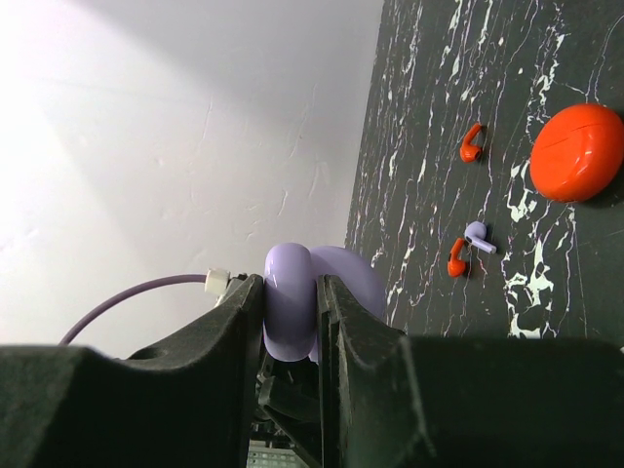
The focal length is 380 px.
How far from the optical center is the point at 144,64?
2.515 feet

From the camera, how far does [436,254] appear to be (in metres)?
0.366

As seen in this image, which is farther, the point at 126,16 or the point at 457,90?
the point at 126,16

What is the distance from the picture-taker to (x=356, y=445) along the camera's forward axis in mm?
66

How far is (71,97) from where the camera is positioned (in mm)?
762

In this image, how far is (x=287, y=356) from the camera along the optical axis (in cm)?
14.1

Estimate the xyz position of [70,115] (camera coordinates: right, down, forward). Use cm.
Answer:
(-48.9, -24.7, 76.7)

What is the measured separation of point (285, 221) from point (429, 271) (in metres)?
0.502

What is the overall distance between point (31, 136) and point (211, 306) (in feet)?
1.647

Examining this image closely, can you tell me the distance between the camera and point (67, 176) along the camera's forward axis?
0.783 metres

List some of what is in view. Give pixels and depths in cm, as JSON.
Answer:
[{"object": "red case", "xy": [577, 151], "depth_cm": 17.9}, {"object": "purple charging case", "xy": [292, 312], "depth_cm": 13.5}, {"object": "purple earbud", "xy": [476, 236], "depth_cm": 28.1}]

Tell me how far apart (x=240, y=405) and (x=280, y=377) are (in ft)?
0.842

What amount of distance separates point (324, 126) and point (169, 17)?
0.375 metres

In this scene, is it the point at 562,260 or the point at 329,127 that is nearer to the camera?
the point at 562,260

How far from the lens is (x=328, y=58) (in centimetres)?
79.5

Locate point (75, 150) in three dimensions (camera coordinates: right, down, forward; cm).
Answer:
(-48.6, -17.8, 77.8)

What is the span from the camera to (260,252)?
84.9cm
